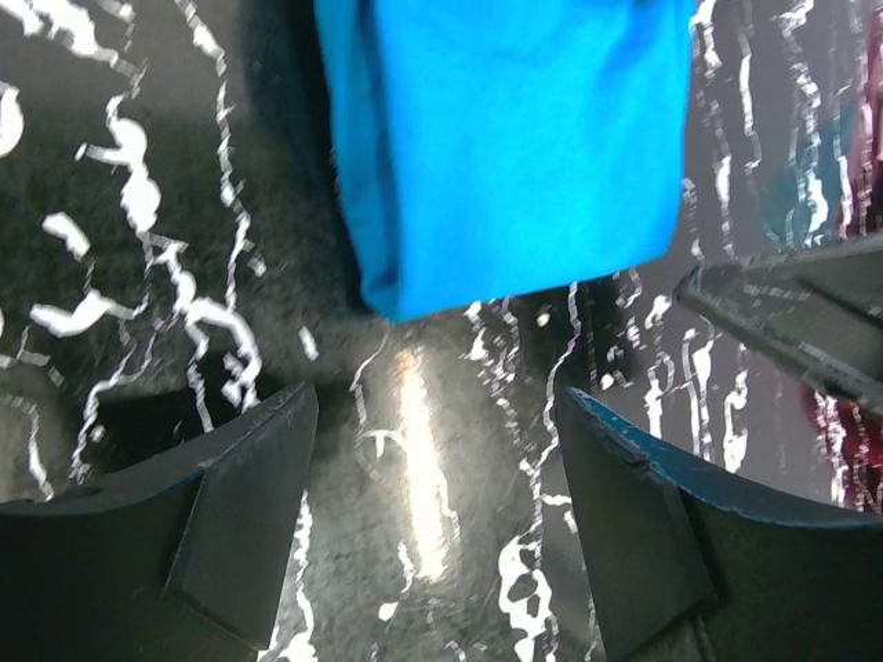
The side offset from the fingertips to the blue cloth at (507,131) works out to 2 cm to the right.
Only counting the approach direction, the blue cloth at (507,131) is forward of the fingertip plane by 8 cm.
